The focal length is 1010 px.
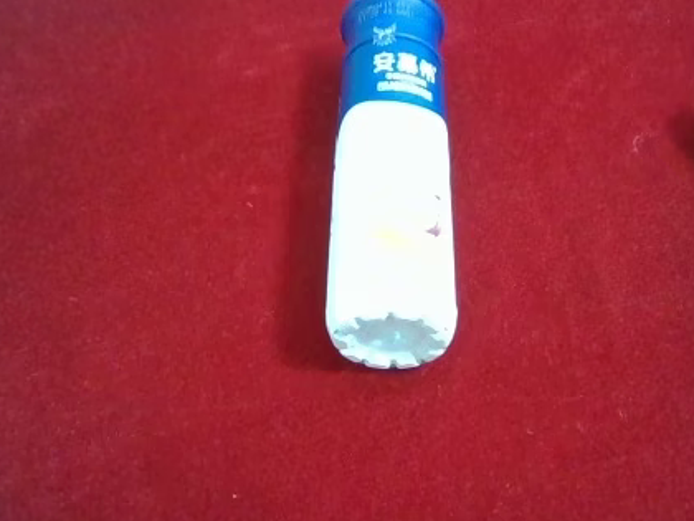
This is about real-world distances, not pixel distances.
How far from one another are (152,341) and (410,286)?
0.11m

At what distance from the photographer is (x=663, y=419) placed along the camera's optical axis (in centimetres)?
38.1

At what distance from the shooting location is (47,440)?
1.271 ft

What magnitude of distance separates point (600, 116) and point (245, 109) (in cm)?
16.6

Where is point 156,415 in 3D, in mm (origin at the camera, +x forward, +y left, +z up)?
(391, 74, -60)

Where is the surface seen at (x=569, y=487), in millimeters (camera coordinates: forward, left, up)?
(368, -81, -83)

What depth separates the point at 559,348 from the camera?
1.312 feet

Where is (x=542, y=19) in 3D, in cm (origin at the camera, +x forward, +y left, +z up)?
(50.3, -9.8, 12.0)

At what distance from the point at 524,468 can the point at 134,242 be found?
19.0 centimetres

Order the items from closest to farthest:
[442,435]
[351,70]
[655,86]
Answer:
[442,435]
[351,70]
[655,86]

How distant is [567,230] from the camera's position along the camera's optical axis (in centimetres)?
43.1

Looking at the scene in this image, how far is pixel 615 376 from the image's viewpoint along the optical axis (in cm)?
39.2

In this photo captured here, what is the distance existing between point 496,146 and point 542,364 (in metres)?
0.11

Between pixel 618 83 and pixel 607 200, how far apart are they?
0.232 feet

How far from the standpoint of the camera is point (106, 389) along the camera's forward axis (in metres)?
0.40

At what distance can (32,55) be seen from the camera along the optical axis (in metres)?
0.50

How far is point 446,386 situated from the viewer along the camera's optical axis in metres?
0.39

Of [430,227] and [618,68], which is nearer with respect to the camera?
[430,227]

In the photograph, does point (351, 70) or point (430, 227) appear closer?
point (430, 227)

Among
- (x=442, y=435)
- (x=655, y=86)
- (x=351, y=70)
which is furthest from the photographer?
(x=655, y=86)

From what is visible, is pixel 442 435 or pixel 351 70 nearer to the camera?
pixel 442 435

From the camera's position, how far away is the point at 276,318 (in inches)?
16.26

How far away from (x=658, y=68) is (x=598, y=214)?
9.4cm
